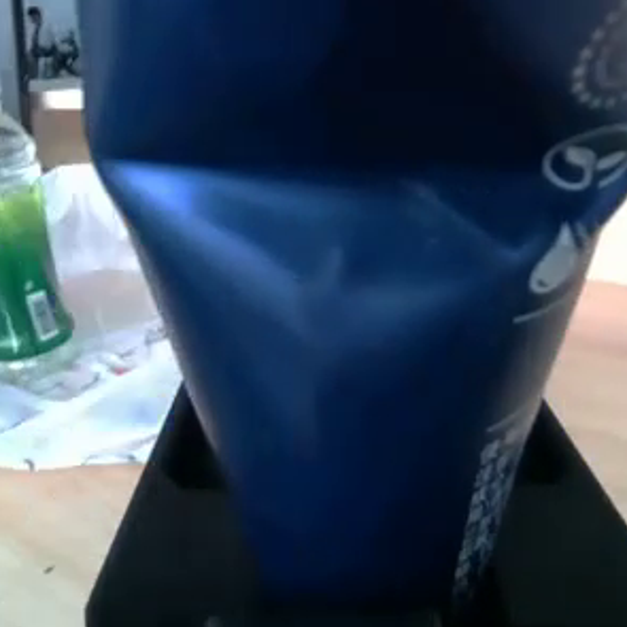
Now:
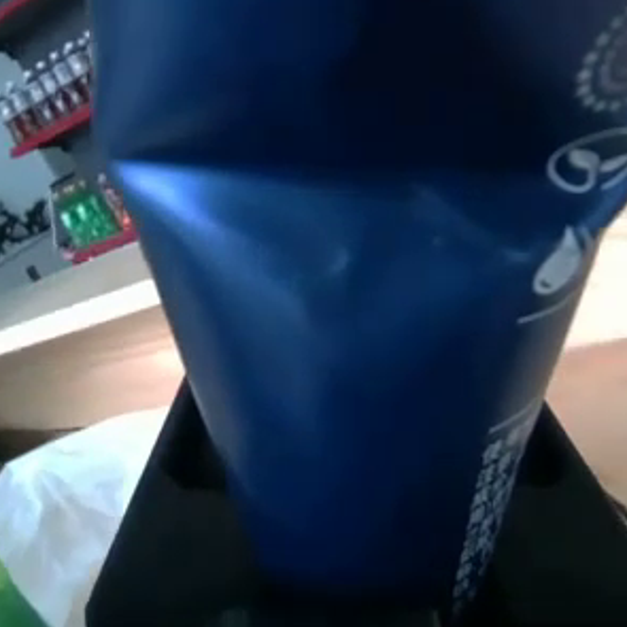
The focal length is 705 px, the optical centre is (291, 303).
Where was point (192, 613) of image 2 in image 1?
on the gripper
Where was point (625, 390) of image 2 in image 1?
hidden
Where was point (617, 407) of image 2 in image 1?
hidden
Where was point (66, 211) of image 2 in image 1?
hidden
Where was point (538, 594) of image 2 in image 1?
on the gripper
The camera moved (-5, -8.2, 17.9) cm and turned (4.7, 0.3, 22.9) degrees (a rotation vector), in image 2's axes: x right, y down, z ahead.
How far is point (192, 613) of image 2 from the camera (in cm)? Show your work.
Match in image 1: it moves with the camera, so can't triangulate
Depth ≈ 6.9 cm
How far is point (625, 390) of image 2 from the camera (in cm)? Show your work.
Match in image 1: hidden, so can't triangulate
Depth ≈ 44.0 cm
